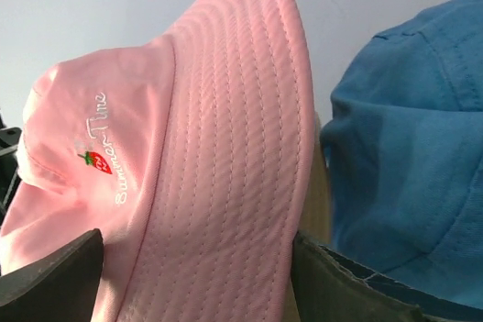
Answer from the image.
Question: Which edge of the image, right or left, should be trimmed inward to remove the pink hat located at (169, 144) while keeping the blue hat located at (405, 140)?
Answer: left

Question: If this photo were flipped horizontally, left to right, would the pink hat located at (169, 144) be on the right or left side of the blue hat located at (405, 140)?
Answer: right

